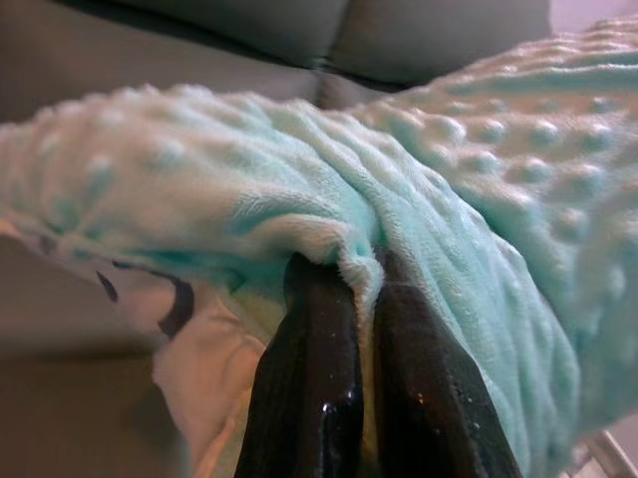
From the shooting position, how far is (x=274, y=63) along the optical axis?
2.730 feet

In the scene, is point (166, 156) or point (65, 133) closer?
point (166, 156)

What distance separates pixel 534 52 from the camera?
19.2 cm

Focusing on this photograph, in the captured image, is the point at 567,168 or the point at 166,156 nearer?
the point at 166,156

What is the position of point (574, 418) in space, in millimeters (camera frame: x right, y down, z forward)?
(75, 54, 122)

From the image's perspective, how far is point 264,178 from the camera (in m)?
0.095

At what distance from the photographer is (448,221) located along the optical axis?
118mm

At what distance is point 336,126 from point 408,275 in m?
0.064

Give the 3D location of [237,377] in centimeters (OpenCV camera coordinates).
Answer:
(-2.2, 3.5, 10.2)

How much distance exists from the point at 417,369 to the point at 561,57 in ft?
0.589

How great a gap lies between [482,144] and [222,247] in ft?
0.350

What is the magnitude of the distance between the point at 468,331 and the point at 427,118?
0.309 ft

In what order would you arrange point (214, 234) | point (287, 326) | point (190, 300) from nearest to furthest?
point (287, 326) → point (214, 234) → point (190, 300)

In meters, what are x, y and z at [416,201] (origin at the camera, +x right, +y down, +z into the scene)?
(0.026, -0.010, 0.115)

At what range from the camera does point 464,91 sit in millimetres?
181

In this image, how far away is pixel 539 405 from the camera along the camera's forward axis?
11.0cm

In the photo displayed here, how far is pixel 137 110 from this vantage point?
116 mm

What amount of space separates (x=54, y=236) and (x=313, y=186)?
0.266 ft

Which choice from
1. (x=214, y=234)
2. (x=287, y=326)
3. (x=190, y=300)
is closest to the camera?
(x=287, y=326)

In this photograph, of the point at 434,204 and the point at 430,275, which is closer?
the point at 430,275

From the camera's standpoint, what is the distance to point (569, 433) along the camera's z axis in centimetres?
12.1

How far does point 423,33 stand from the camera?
0.878m

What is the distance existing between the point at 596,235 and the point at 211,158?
0.122 meters
